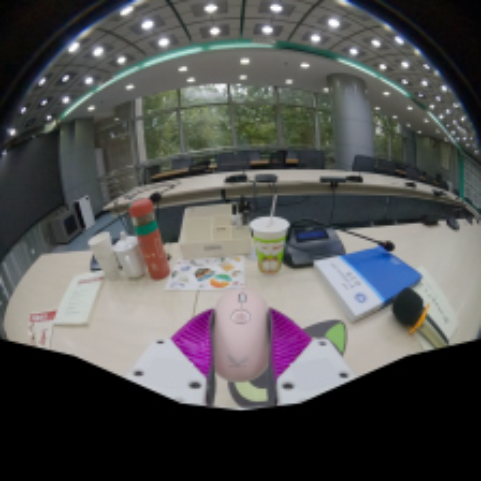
Toward which side of the frame must the blue book be moved to get to the cup? Say left or right.
Answer: Left.
if the fingers only open to 5 centimetres, is the cup narrow enough for them? Return a boolean.
Answer: False
